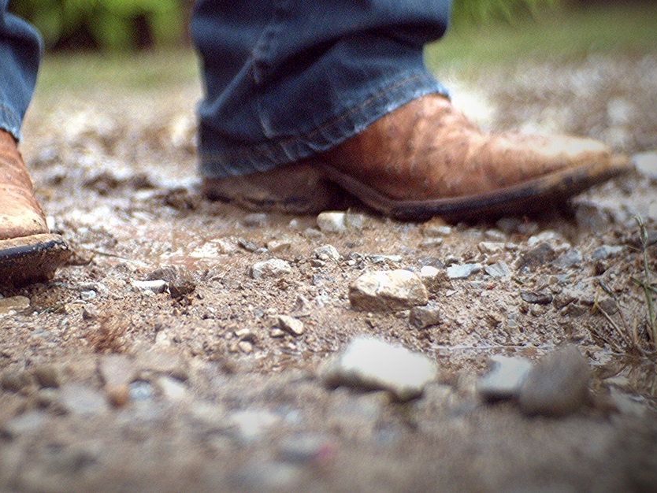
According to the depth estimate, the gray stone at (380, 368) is 53.8 cm from the camera.
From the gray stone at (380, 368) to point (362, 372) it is 0.9 cm.
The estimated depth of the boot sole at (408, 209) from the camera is 75.4 cm.
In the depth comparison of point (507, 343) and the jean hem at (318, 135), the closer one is point (507, 343).
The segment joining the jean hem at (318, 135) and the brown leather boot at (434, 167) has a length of 8.2 cm.
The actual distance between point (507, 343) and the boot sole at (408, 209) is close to 17.0 cm.
